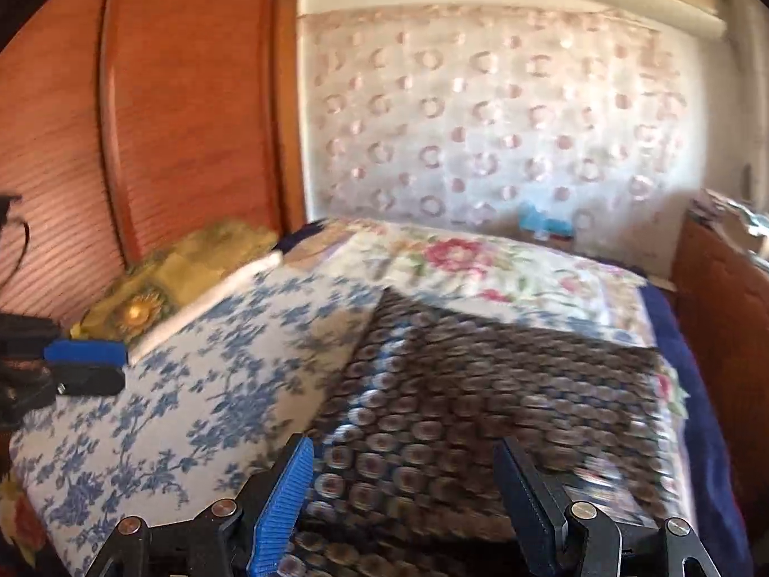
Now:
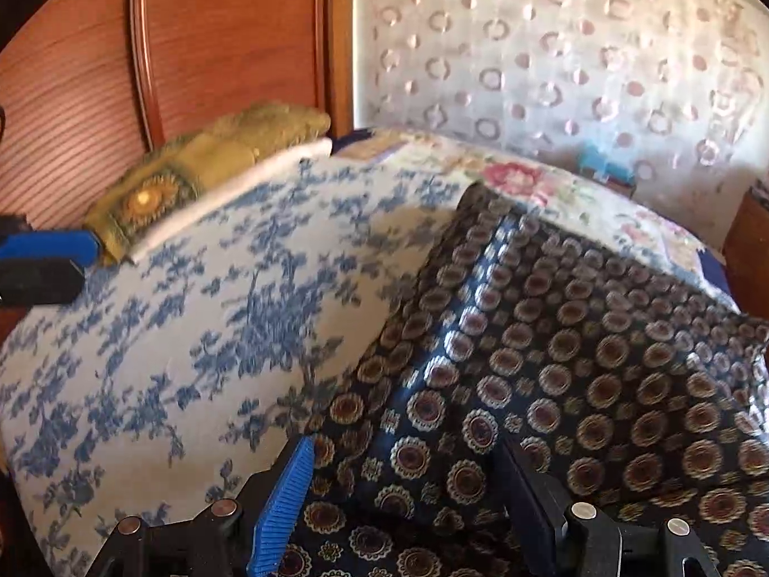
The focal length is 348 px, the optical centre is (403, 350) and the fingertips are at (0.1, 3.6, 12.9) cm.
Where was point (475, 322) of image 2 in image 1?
[376, 399]
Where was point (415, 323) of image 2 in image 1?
[332, 404]
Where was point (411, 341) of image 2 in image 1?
[328, 416]
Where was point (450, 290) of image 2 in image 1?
[356, 380]
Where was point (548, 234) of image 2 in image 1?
[438, 323]
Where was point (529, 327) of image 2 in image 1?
[414, 397]
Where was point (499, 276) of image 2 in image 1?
[395, 364]
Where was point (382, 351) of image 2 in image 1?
[315, 424]
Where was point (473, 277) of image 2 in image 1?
[373, 368]
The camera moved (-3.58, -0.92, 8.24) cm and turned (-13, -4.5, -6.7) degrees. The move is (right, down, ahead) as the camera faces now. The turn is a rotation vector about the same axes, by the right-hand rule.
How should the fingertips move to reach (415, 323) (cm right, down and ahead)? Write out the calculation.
Match in image 1: (332, 404)
Lens distortion: small
Without the rotation = (332, 404) rotated by (13, 4.5, 6.7) degrees = (359, 318)
Disparity in x = 359 - 415 = -56 px
Pixels from centre = 359 - 403 = -44 px
Depth = (focal length × move right - pixels from centre × move ahead) / disparity = (348 × (-3.58) - (-44) × 8.24) / (-56) = (-1245.84 - (-362.56)) / (-56) = -883.28 / (-56) = 15.8 cm
Right of the camera = (x - centre x) × depth / focal length = (415 - 403) × 15.8 / 348 = 0.5 cm
Down from the camera = (y - centre y) × depth / focal length = (323 - 350) × 15.8 / 348 = -1.2 cm
From the fingertips = (right, down, depth) - fingertips = (0.5, -1.2, 15.8) - (0.1, 3.6, 12.9) = (0.4, -4.8, 2.9) cm
Between the fingers? no
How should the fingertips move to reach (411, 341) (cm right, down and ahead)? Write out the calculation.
Match in image 1: (328, 416)
Lens distortion: too large to triangulate
Depth by eye ≈ 15.2 cm
Right of the camera = (x - centre x) × depth / focal length = (411 - 403) × 15.2 / 348 = 0.3 cm
Down from the camera = (y - centre y) × depth / focal length = (341 - 350) × 15.2 / 348 = -0.4 cm
From the fingertips = (right, down, depth) - fingertips = (0.3, -0.4, 15.2) - (0.1, 3.6, 12.9) = (0.2, -4.0, 2.3) cm
Between the fingers? no
